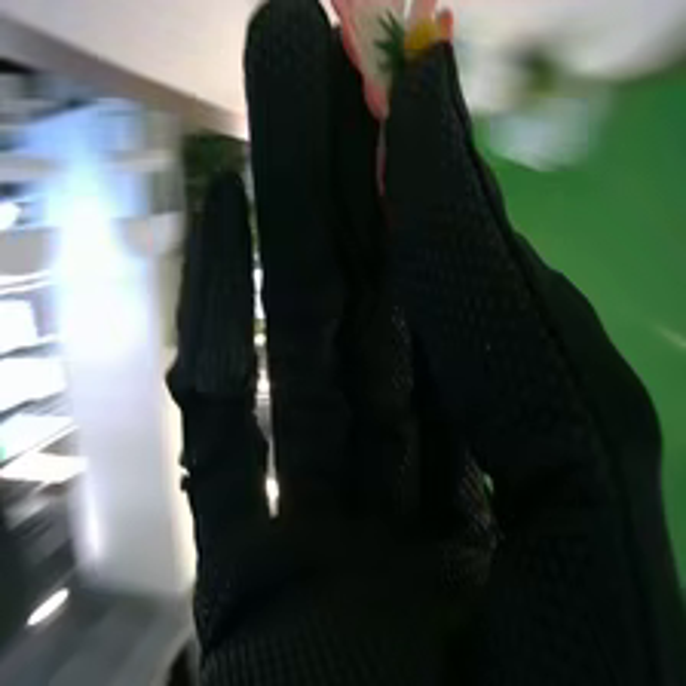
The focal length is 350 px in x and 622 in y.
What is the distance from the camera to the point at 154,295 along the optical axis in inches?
100.05

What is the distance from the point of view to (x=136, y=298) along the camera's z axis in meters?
2.56

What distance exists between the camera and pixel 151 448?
269.9 centimetres
